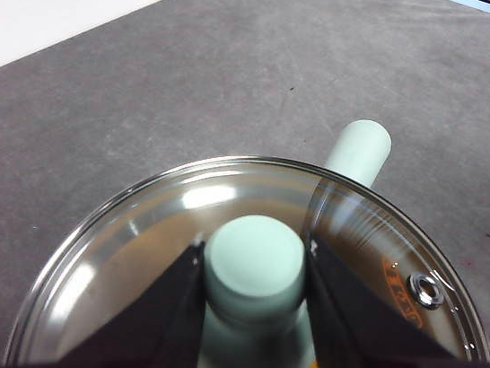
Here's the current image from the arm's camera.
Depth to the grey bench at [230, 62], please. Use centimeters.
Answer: 51.8 cm.
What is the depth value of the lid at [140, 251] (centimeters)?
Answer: 16.8 cm.
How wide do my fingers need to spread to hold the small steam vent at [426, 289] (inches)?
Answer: 0.4 in.
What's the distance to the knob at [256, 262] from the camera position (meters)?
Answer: 0.110 m.
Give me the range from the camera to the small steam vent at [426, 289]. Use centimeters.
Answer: 15.5 cm.
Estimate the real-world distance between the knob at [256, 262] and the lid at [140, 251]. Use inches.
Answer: 3.0 in.
